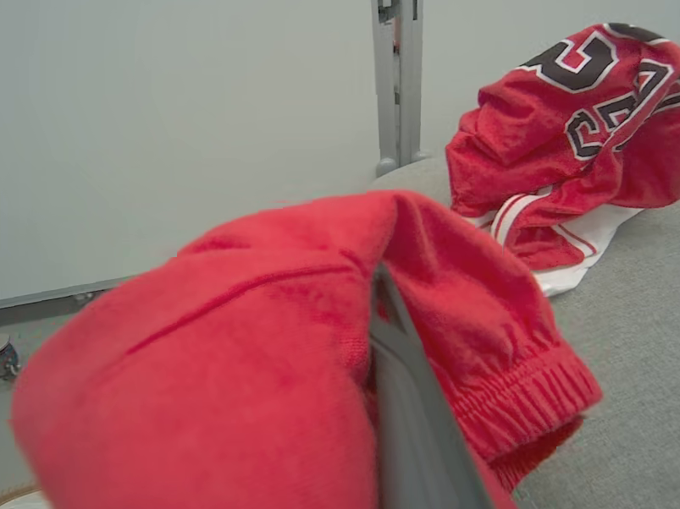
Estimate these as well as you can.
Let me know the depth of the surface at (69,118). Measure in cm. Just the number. 62.3
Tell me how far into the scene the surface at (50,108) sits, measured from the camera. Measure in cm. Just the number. 61.0
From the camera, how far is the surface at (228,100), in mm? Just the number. 653
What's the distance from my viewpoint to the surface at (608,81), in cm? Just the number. 24.4
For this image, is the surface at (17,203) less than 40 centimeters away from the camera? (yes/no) no
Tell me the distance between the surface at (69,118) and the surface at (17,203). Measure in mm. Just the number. 184
